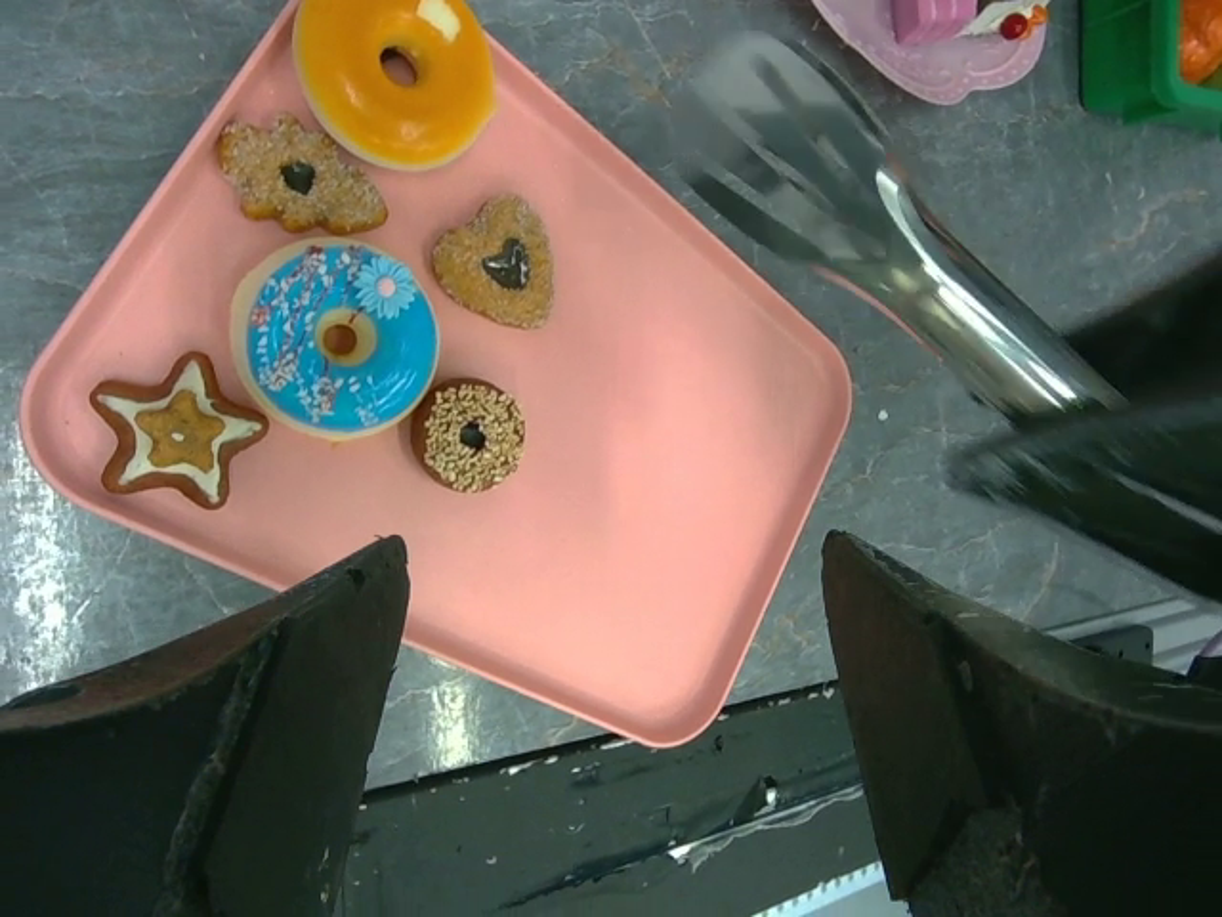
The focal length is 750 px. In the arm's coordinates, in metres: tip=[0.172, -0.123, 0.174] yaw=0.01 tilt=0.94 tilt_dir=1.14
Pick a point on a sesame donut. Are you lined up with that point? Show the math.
Sesame donut: at (468, 428)
Going straight down, the gripper lands at: (404, 494)
Offset right in the image ≈ 0.022 m
Offset up in the image ≈ 0.025 m
Image right, in the arm's axes = (cos(yaw), sin(yaw)) = (cos(0.01), sin(0.01)) = (1.000, 0.010)
Image up, in the arm's axes = (-sin(yaw), cos(yaw)) = (-0.010, 1.000)
Move = offset right · image right + offset up · image up = 0.022 · (1.000, 0.010) + 0.025 · (-0.010, 1.000) = (0.022, 0.025) m
New position = tip + move = (0.172, -0.123) + (0.022, 0.025) = (0.194, -0.098) m
Distance to move = √(0.022² + 0.025²) = 0.033 m
Lined up (within 0.02 m)? 0.033 ≥ 0.02, so no
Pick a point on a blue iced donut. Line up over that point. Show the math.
Blue iced donut: at (337, 344)
Going straight down, the gripper lands at: (404, 494)
Offset right in the image ≈ -0.028 m
Offset up in the image ≈ 0.054 m
Image right, in the arm's axes = (cos(yaw), sin(yaw)) = (cos(0.01), sin(0.01)) = (1.000, 0.010)
Image up, in the arm's axes = (-sin(yaw), cos(yaw)) = (-0.010, 1.000)
Move = offset right · image right + offset up · image up = -0.028 · (1.000, 0.010) + 0.054 · (-0.010, 1.000) = (-0.029, 0.054) m
New position = tip + move = (0.172, -0.123) + (-0.029, 0.054) = (0.143, -0.069) m
Distance to move = √((-0.029)² + 0.054²) = 0.061 m
Lined up before moving (within 0.02 m)? 0.061 ≥ 0.02, so no
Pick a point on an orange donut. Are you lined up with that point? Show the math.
Orange donut: at (417, 125)
Going straight down, the gripper lands at: (404, 494)
Offset right in the image ≈ -0.001 m
Offset up in the image ≈ 0.131 m
Image right, in the arm's axes = (cos(yaw), sin(yaw)) = (cos(0.01), sin(0.01)) = (1.000, 0.010)
Image up, in the arm's axes = (-sin(yaw), cos(yaw)) = (-0.010, 1.000)
Move = offset right · image right + offset up · image up = -0.001 · (1.000, 0.010) + 0.131 · (-0.010, 1.000) = (-0.002, 0.131) m
New position = tip + move = (0.172, -0.123) + (-0.002, 0.131) = (0.170, 0.008) m
Distance to move = √((-0.002)² + 0.131²) = 0.131 m
Lined up (within 0.02 m)? 0.131 ≥ 0.02, so no
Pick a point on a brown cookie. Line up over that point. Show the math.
Brown cookie: at (489, 262)
Going straight down, the gripper lands at: (404, 494)
Offset right in the image ≈ 0.032 m
Offset up in the image ≈ 0.090 m
Image right, in the arm's axes = (cos(yaw), sin(yaw)) = (cos(0.01), sin(0.01)) = (1.000, 0.010)
Image up, in the arm's axes = (-sin(yaw), cos(yaw)) = (-0.010, 1.000)
Move = offset right · image right + offset up · image up = 0.032 · (1.000, 0.010) + 0.090 · (-0.010, 1.000) = (0.031, 0.090) m
New position = tip + move = (0.172, -0.123) + (0.031, 0.090) = (0.203, -0.033) m
Distance to move = √(0.031² + 0.090²) = 0.095 m
Lined up before moving (within 0.02 m)? 0.095 ≥ 0.02, so no
